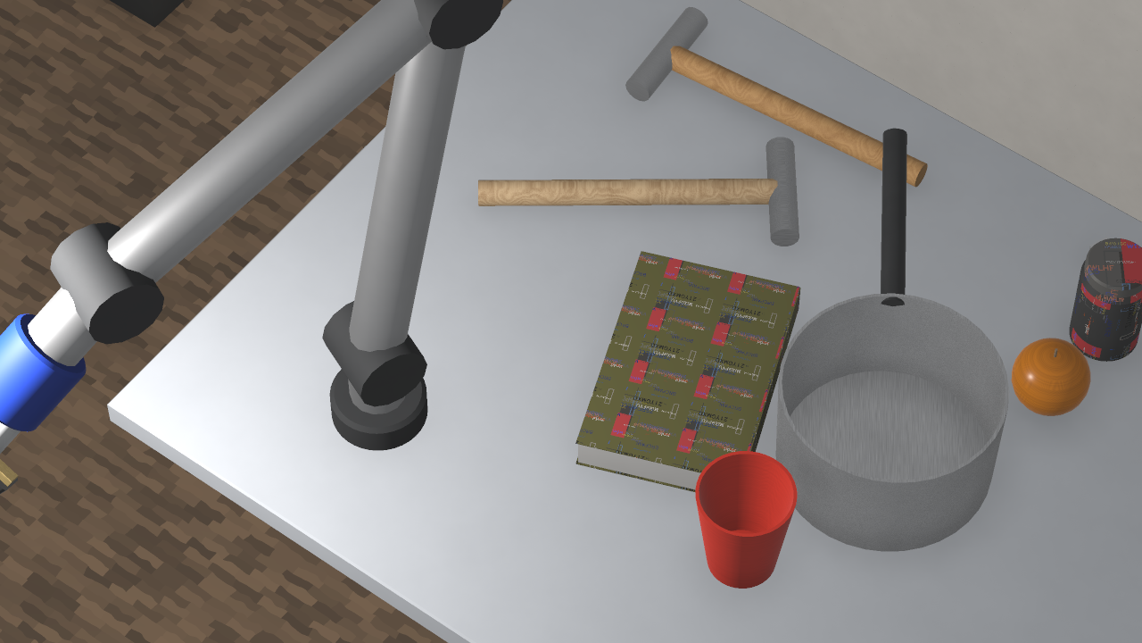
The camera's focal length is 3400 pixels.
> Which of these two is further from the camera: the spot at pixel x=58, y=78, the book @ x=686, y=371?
spot at pixel x=58, y=78
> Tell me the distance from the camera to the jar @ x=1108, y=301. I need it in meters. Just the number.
3.03
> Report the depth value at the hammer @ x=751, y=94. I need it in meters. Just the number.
3.26
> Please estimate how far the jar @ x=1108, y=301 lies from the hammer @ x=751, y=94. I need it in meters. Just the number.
0.43
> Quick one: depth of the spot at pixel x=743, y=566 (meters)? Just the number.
2.93
